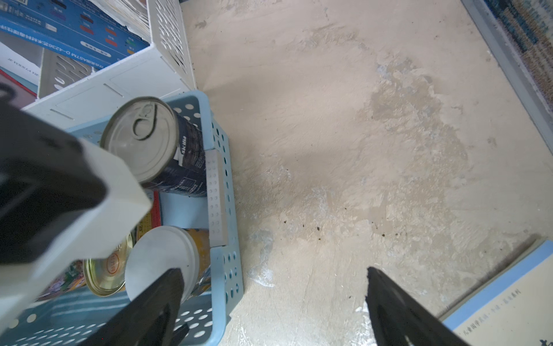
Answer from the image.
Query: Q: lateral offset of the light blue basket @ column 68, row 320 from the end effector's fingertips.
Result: left: 26.8 cm
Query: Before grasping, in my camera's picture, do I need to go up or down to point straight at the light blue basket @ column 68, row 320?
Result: down
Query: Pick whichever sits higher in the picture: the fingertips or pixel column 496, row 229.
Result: pixel column 496, row 229
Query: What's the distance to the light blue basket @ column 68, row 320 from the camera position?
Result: 25.1 cm
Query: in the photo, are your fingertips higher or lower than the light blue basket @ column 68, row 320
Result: higher
